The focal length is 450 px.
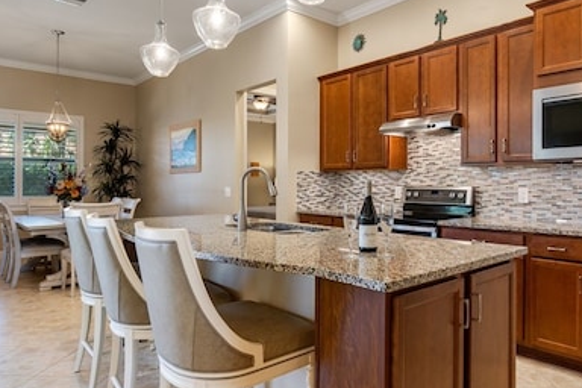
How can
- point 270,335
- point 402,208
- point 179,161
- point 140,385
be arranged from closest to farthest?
point 270,335 < point 140,385 < point 402,208 < point 179,161

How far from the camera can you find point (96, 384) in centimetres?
270

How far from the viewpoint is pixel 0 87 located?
7.23 m

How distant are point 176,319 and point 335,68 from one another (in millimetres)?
4121

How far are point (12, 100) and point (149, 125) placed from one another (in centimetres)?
195

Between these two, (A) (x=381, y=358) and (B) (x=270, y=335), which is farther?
(B) (x=270, y=335)

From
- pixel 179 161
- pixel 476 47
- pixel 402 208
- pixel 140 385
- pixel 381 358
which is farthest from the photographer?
pixel 179 161

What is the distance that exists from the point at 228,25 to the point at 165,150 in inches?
175

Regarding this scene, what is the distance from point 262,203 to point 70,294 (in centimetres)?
480

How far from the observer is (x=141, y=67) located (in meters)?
7.47

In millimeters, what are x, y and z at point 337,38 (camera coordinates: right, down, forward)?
(545, -1770, 5068)

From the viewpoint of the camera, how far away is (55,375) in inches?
114

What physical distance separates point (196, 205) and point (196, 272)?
16.1 feet

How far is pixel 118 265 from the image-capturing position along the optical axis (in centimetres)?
202

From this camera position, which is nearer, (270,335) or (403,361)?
(403,361)

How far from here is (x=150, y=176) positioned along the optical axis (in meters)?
7.64

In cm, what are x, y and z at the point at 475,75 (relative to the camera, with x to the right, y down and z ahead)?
(146, -94, 339)

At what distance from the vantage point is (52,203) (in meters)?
7.28

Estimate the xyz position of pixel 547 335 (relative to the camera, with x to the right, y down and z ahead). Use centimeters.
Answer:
(164, 90, 269)

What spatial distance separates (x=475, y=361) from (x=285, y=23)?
3986mm

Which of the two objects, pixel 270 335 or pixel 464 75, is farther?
pixel 464 75

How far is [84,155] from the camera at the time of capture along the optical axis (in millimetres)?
7829

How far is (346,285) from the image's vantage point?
1.38 metres
